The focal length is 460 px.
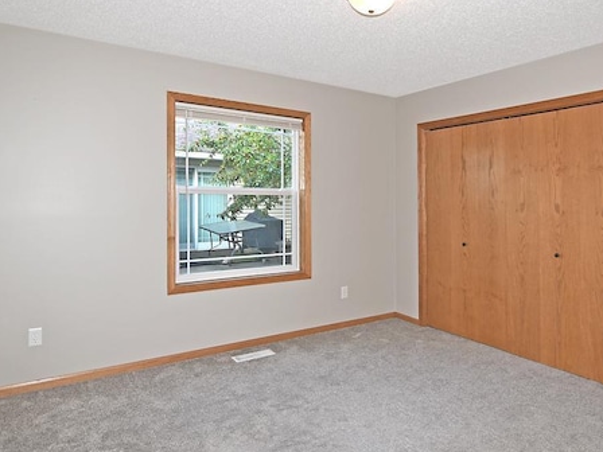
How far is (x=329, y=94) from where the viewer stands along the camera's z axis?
445 cm

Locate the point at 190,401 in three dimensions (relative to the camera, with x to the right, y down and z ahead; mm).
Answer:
(-694, 1110, 3027)

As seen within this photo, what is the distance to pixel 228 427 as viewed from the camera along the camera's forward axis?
8.81ft

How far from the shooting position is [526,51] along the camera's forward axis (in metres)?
3.24

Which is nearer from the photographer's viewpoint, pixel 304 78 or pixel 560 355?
pixel 560 355

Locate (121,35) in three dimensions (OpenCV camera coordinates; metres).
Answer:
(-1.23, -1.32, 3.22)

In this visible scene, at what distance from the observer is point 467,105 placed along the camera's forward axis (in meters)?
4.04

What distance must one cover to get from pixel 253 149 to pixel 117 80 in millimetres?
1251

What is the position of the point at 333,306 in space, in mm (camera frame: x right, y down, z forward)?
(323, 793, 4567)

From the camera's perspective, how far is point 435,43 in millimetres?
3152

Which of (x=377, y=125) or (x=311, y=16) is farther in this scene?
(x=377, y=125)

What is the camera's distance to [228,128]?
407 centimetres

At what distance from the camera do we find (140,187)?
141 inches

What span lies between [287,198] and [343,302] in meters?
1.20

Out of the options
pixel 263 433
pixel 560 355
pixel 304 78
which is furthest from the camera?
pixel 304 78

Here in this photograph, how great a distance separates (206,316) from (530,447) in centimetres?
254

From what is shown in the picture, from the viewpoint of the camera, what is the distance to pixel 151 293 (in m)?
3.65

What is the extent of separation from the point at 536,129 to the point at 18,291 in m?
3.91

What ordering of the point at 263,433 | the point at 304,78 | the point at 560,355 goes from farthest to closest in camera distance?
the point at 304,78, the point at 560,355, the point at 263,433

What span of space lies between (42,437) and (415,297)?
10.9 feet

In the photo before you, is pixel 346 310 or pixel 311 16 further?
pixel 346 310

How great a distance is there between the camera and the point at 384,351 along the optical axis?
3.87 m

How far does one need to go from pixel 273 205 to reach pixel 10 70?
2214 mm
